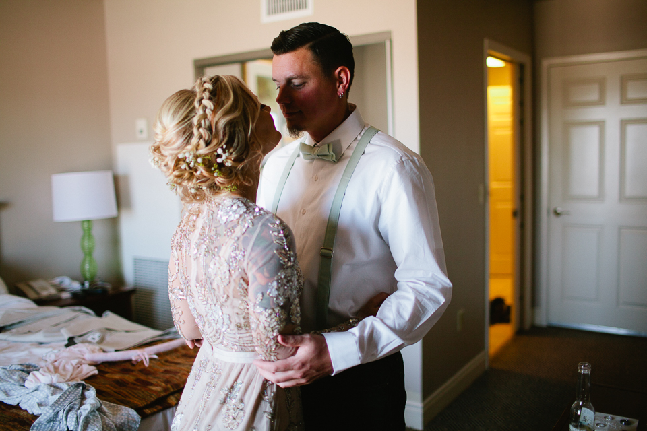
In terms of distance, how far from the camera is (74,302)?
3328 mm

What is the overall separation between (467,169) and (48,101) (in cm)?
306

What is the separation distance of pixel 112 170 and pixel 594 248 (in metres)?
4.11

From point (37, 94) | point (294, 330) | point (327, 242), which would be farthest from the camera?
point (37, 94)

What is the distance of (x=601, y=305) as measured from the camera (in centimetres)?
421

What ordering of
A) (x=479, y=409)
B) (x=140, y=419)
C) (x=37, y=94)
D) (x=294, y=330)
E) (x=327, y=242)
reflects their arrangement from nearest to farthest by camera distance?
(x=294, y=330) → (x=327, y=242) → (x=140, y=419) → (x=479, y=409) → (x=37, y=94)

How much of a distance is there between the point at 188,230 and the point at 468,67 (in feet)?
8.59

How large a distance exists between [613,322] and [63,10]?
507cm

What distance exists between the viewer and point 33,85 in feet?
11.7

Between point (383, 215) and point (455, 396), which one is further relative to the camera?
point (455, 396)

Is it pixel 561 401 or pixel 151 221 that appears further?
pixel 151 221

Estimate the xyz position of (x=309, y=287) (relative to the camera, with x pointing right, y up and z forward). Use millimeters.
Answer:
(-39, -201, 1388)

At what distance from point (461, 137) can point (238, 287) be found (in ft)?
7.99

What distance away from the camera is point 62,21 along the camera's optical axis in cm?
375

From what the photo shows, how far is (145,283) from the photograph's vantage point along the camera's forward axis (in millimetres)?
4016

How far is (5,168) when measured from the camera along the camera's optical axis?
3420mm

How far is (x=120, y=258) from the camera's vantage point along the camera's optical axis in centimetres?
418

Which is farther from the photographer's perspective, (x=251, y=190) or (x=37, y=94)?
(x=37, y=94)

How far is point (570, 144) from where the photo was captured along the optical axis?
4.26 m

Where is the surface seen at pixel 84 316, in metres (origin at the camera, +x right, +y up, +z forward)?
(-1.35, -0.57, 2.81)

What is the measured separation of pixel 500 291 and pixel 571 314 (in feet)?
4.42

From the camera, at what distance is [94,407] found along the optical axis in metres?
1.78

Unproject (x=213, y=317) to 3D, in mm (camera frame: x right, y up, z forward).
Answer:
(-254, -237, 1152)
